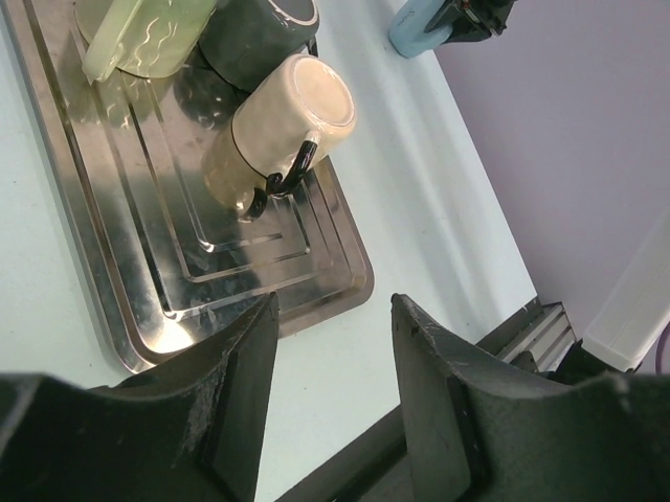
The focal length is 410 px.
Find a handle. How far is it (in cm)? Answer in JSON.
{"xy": [280, 185], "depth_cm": 35.4}
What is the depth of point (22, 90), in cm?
27.5
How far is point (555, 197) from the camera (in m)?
0.739
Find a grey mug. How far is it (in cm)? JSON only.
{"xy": [249, 36], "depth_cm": 35.8}
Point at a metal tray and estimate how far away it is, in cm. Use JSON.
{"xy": [173, 261], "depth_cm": 30.5}
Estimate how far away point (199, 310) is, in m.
0.307
